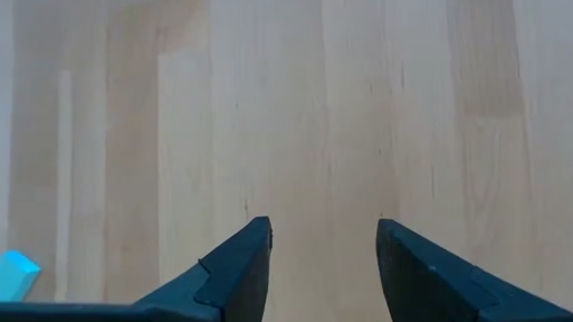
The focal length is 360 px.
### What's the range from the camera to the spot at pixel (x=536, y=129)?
26.0 cm or so.

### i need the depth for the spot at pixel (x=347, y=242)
That's 26.8 cm.

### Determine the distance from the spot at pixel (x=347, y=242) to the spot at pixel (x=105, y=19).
That's roughly 28.8 cm.

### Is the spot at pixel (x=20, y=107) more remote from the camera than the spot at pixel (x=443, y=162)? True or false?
True

